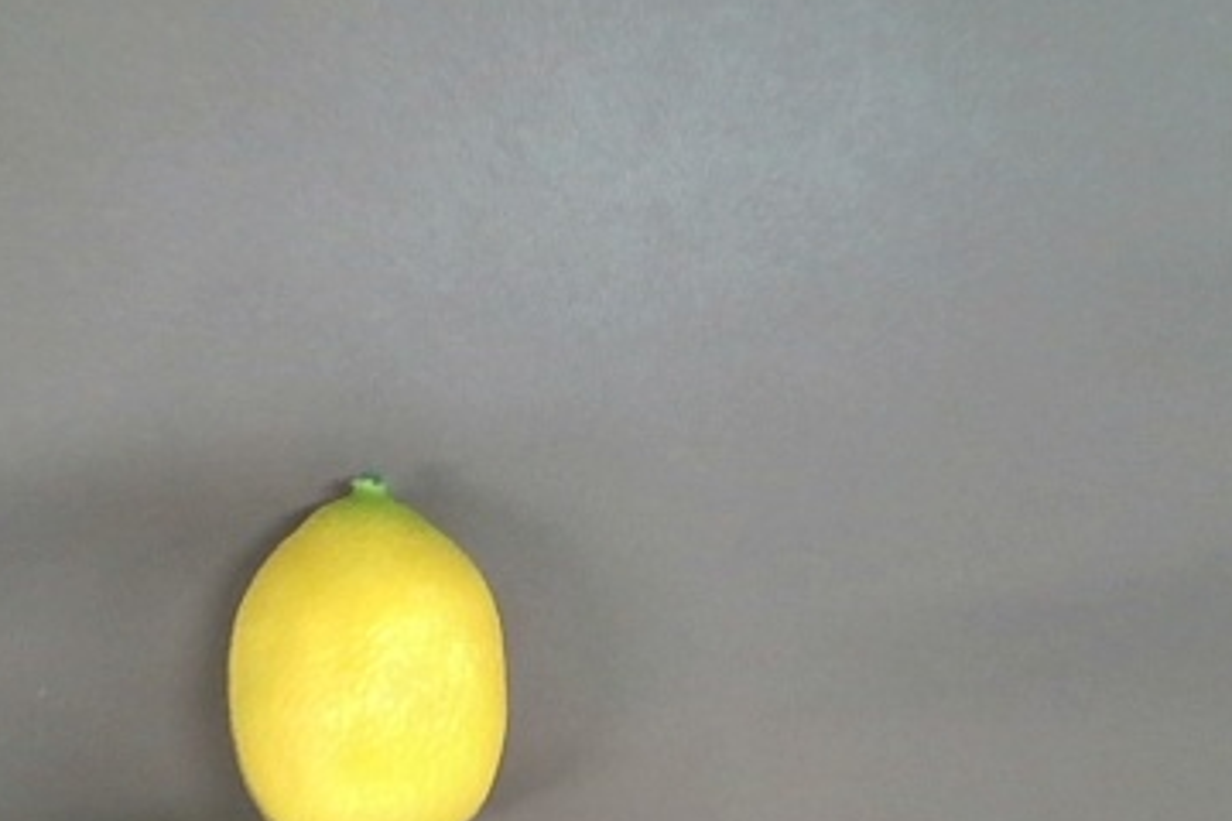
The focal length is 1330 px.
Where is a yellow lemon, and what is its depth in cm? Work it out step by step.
Pixel: (367, 682)
Edge pixels: (253, 575), (483, 805)
Apparent size = √((483 - 253)² + (805 - 575)²) = 325 px
Actual size ≈ 7.0 cm
Depth = focal length · actual size / apparent size = 1330 · 7.0 / 325 = 28.6 cm
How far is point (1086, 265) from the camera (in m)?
0.314
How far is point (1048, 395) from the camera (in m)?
0.320
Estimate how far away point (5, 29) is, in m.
0.283
